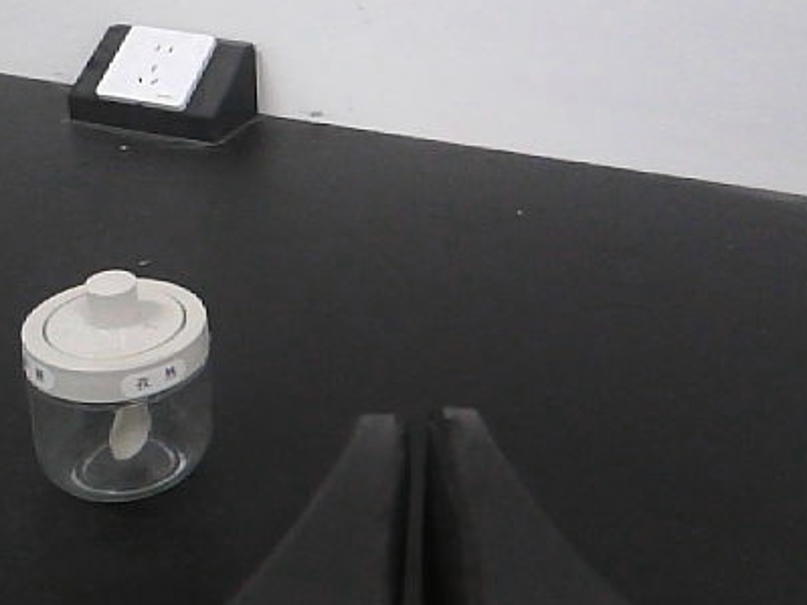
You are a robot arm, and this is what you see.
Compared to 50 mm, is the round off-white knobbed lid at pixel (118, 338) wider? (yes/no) yes
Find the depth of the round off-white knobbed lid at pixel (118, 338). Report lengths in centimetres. about 42.8 cm
